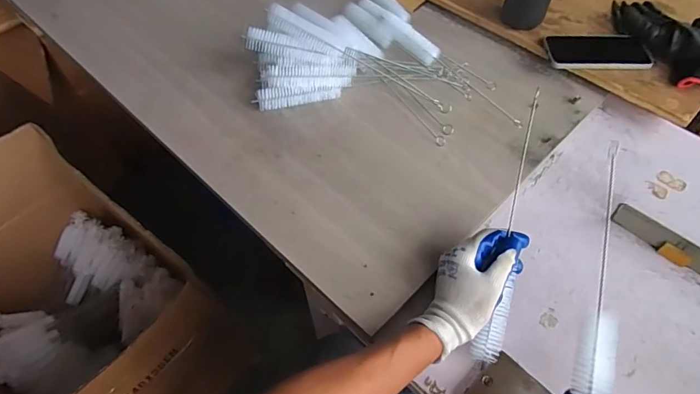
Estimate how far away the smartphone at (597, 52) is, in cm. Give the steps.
Edges: (546, 53), (648, 52)
Actual size across the line of sight: about 16.8 cm
Apparent size = sqrt((648 - 546)^2 + (53 - 52)^2) = 102 px
Focal length: about 440 px
Depth = focal length * actual size / apparent size = 440 * 16.8 / 102 = 72.5 cm
